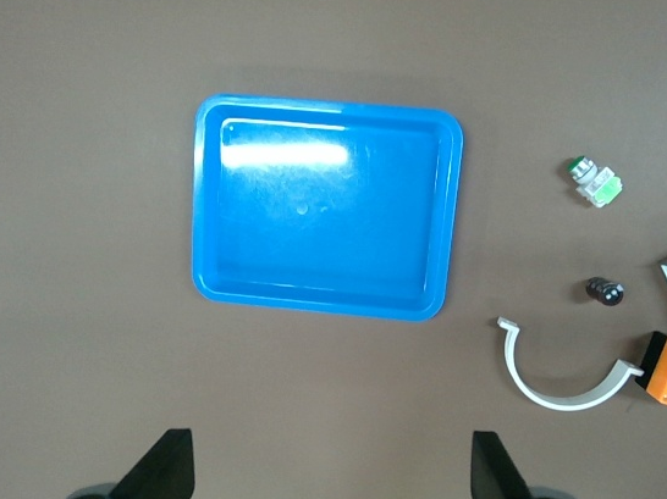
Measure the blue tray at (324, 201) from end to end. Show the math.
True size ≈ 33.1 cm
Opposite edges: (194, 196), (453, 217)
Size in the image = sqrt((453 - 194)^2 + (217 - 196)^2) = 260 px
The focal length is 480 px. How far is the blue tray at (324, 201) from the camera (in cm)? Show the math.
Depth = focal length * true size / size in the image = 480 * 33.1 / 260 = 61.1 cm
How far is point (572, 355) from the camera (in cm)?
64.0
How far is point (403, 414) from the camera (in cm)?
67.1
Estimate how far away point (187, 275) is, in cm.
65.5
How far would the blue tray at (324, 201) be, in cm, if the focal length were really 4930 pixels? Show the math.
Depth = focal length * true size / size in the image = 4930 * 33.1 / 260 = 627.6 cm
